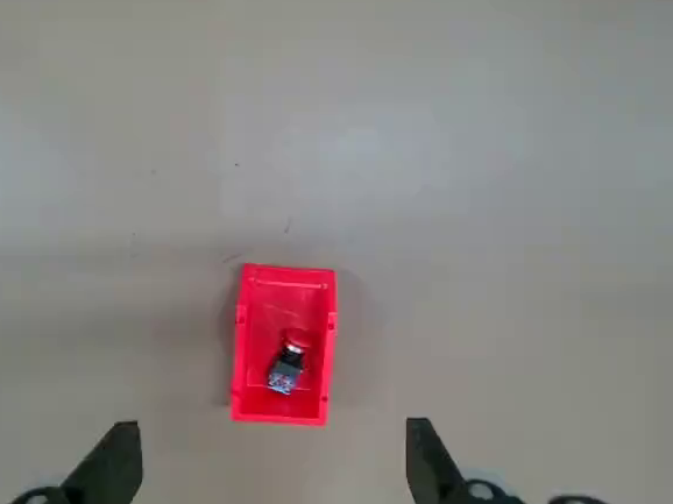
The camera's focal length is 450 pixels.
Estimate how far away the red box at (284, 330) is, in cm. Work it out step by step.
True size ~ 18.4 cm
Edge pixels: (279, 422), (289, 268)
Apparent size = sqrt((289 - 279)**2 + (422 - 268)**2) = 154 px
Distance from the camera = focal length * true size / apparent size = 450 * 18.4 / 154 = 53.8 cm
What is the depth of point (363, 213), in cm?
56.6
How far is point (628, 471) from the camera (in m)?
0.639
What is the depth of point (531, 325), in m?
0.598
